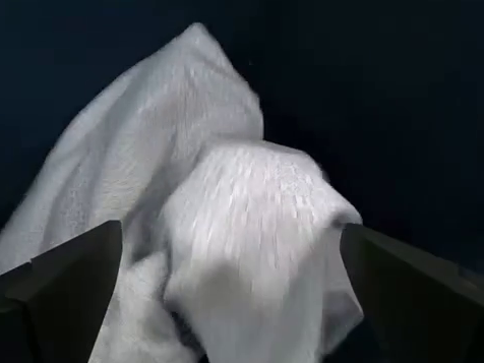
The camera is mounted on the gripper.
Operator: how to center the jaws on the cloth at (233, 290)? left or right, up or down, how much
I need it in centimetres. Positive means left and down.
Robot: (-0.6, 5.5)
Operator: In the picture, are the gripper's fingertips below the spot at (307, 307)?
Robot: no
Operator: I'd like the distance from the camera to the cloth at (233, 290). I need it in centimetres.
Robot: 17.3
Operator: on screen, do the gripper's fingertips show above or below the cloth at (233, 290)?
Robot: above
